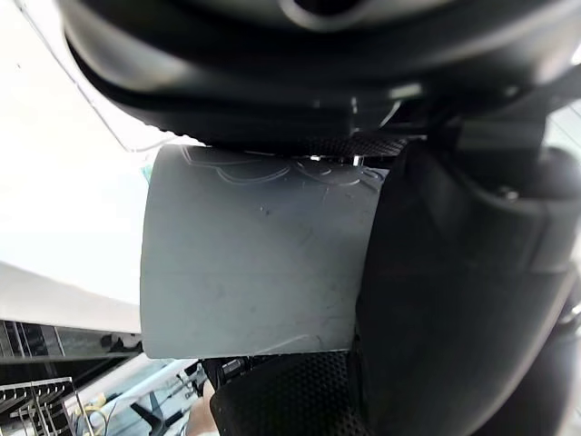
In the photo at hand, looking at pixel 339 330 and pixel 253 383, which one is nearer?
pixel 339 330

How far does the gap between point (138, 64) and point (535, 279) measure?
72 mm

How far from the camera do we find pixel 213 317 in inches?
2.55

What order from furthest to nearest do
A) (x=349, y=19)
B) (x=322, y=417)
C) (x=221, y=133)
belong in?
1. (x=322, y=417)
2. (x=221, y=133)
3. (x=349, y=19)

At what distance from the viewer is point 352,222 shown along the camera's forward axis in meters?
0.067

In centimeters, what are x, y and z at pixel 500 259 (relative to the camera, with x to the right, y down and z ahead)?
(3.0, 0.4, 4.1)

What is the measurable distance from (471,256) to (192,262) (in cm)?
5.7

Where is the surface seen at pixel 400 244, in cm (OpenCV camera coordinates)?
(1.9, 0.2, 5.2)

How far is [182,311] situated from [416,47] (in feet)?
0.226

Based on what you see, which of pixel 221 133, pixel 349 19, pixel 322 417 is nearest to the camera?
pixel 349 19

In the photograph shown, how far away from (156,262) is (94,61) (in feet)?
0.133

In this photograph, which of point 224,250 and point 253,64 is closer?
point 253,64

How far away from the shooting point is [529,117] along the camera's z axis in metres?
0.043

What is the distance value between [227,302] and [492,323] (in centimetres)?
5.3

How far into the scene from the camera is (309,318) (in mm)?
65

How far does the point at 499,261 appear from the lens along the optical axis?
41 millimetres

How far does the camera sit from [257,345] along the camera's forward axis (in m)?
0.066

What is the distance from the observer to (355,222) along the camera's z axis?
6.7 centimetres

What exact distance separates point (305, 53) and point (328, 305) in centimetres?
5.1

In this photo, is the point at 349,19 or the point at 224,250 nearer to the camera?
the point at 349,19

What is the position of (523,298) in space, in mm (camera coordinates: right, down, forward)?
(34, 10, 42)

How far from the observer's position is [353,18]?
3.6cm

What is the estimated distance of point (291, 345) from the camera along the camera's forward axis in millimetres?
67
